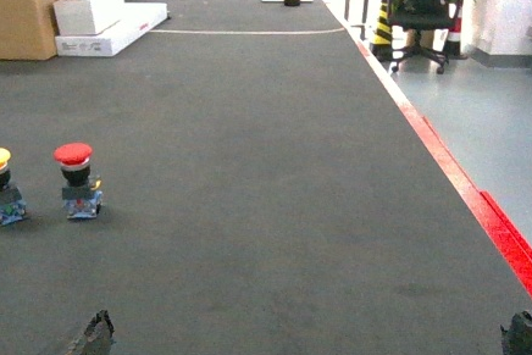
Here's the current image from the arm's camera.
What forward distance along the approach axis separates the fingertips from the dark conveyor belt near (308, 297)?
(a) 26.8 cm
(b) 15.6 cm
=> (a)
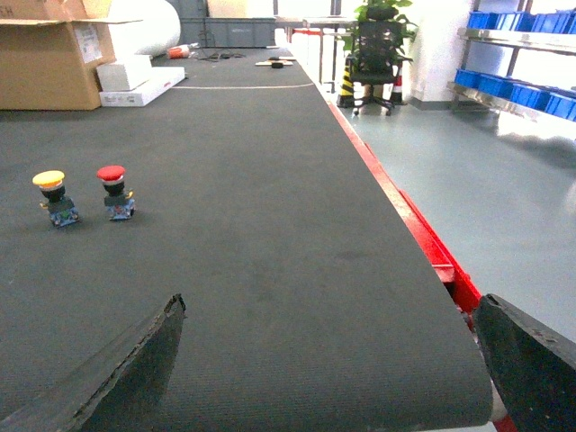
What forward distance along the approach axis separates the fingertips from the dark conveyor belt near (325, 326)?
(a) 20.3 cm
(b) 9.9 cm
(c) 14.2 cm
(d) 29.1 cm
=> (a)
